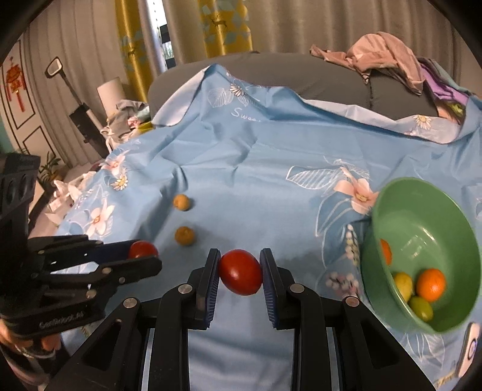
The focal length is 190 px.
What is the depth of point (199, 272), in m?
0.094
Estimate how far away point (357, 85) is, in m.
0.371
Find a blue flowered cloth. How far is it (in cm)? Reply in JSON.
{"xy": [273, 168], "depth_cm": 28.5}
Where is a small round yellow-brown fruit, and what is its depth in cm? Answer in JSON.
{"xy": [184, 236], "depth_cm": 23.3}
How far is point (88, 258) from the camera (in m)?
0.116
